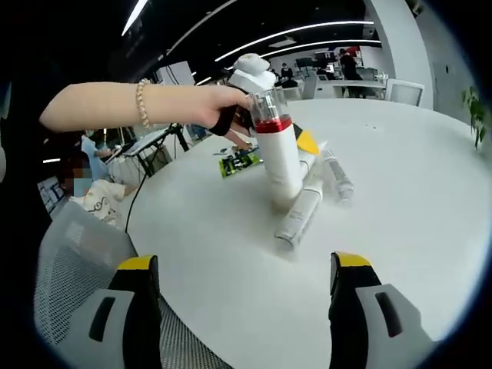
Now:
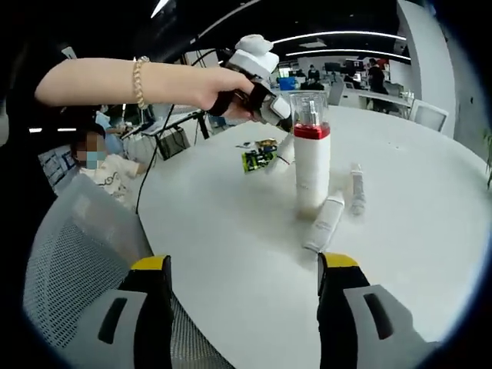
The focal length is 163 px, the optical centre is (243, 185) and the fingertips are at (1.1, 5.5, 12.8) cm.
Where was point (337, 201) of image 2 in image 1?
[313, 189]
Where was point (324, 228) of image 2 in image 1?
[297, 218]
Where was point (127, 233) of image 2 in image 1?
[120, 254]
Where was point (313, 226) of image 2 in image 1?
[287, 217]
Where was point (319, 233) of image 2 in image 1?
[292, 223]
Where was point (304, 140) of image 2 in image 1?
[266, 135]
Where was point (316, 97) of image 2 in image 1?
[271, 91]
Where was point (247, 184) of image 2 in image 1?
[227, 188]
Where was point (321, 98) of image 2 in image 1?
[278, 93]
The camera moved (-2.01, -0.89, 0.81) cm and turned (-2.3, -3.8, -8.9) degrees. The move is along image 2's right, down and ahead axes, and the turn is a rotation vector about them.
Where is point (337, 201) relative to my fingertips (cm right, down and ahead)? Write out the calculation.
In image 1: (313, 189)
Lens distortion: too large to triangulate
Depth ~ 19.7 cm
Right of the camera ~ 13.0 cm
Down from the camera ~ 2.2 cm
From the fingertips = (right, down, depth) - fingertips = (13.0, 2.2, 19.7) - (1.1, 5.5, 12.8) = (11.9, -3.3, 6.9) cm
Is that point where the fingertips would close? no
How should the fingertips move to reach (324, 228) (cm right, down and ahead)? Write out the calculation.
In image 1: (297, 218)
Lens distortion: too large to triangulate
Depth ~ 16.9 cm
Right of the camera ~ 9.5 cm
Down from the camera ~ 5.1 cm
From the fingertips = (right, down, depth) - fingertips = (9.5, 5.1, 16.9) - (1.1, 5.5, 12.8) = (8.4, -0.4, 4.1) cm
Is that point where the fingertips would close? no
